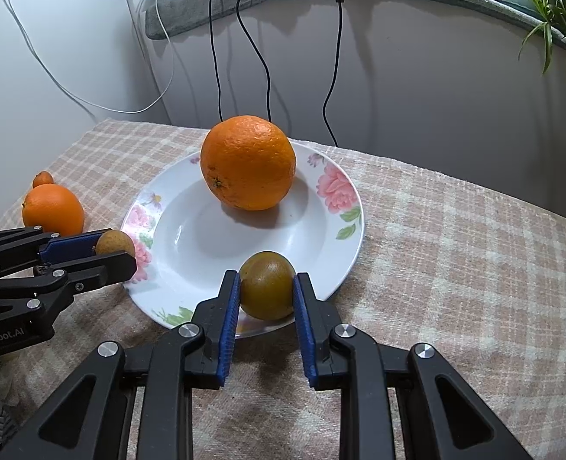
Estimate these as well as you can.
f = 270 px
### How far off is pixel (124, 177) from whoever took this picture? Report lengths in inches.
10.9

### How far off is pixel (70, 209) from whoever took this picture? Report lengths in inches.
8.1

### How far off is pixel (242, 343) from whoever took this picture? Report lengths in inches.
6.1

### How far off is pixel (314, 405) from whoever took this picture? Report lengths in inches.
5.0

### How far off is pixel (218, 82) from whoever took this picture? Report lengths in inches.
18.3

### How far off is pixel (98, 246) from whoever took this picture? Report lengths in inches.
5.4

